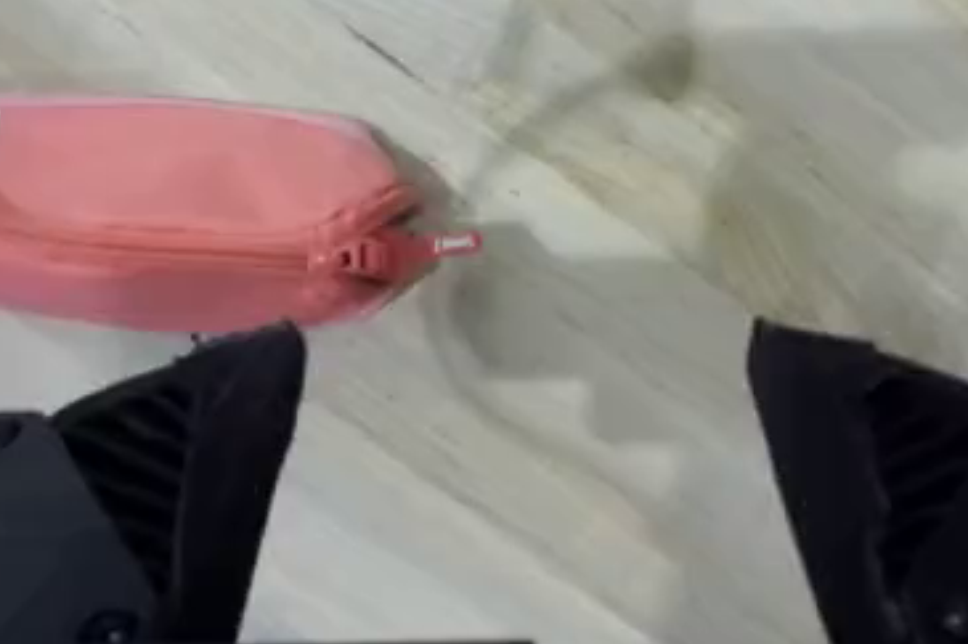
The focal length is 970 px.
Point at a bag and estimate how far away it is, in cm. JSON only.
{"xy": [141, 215], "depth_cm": 32.2}
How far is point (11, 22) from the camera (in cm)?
38.8
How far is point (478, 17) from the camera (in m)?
0.369
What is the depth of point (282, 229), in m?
0.317
